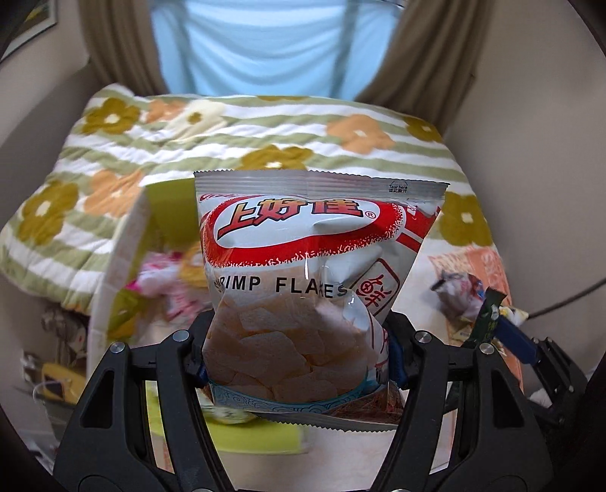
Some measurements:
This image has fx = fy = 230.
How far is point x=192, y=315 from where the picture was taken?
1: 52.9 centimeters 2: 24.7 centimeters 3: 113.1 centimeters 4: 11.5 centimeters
2
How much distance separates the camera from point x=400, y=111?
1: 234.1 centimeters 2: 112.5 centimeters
2
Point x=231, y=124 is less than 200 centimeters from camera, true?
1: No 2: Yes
2
